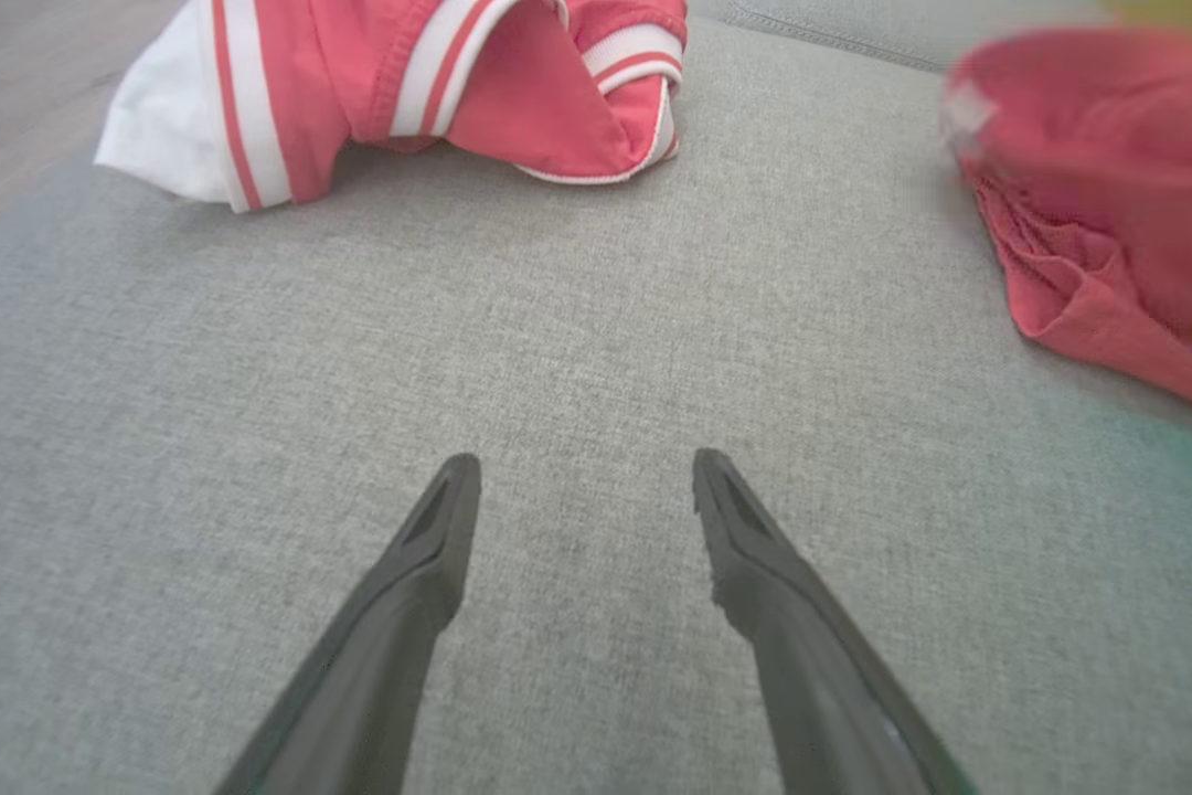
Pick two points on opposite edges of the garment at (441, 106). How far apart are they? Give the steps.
Real size ≈ 16.6 cm
Edges: (112, 106), (669, 106)
Apparent size = 669 - 112 = 557 px
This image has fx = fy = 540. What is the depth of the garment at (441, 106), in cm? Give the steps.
Depth = focal length · real size / apparent size = 540 · 16.6 / 557 = 16.1 cm
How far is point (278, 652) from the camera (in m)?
0.105
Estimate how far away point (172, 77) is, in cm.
14.4
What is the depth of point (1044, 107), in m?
0.169
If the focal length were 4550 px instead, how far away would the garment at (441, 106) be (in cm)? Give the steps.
Depth = focal length · real size / apparent size = 4550 · 16.6 / 557 = 135.6 cm
